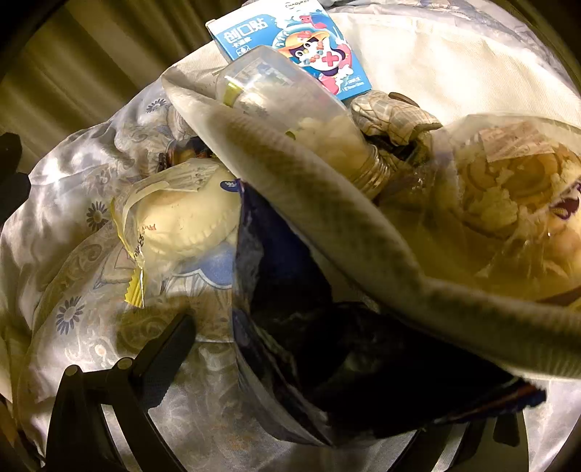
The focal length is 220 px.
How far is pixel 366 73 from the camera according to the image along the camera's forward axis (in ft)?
0.490

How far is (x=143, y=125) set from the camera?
0.570 ft

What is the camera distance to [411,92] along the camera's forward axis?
0.419 feet
